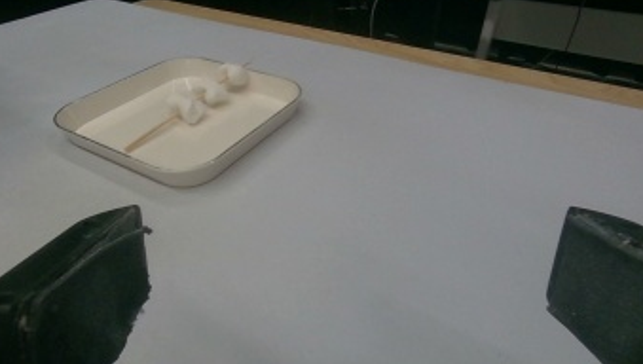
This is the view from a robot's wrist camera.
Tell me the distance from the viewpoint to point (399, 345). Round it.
18 cm
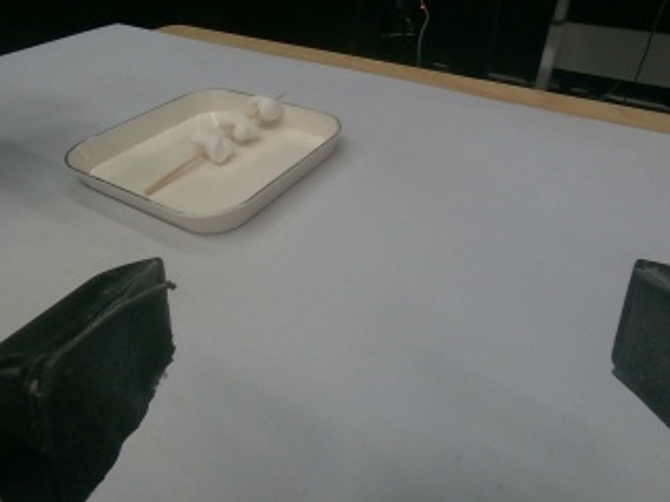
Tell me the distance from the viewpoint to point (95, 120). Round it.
39 cm
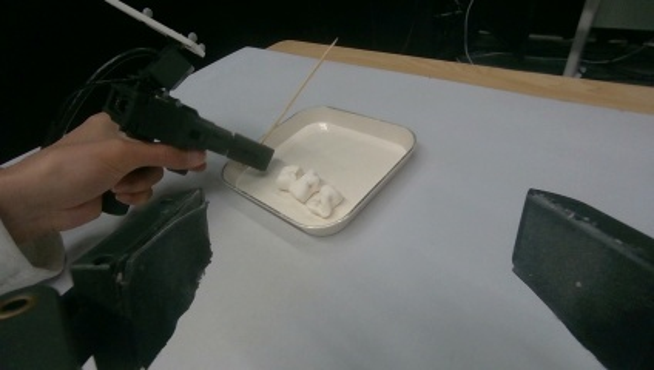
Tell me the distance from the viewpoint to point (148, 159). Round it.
27 cm
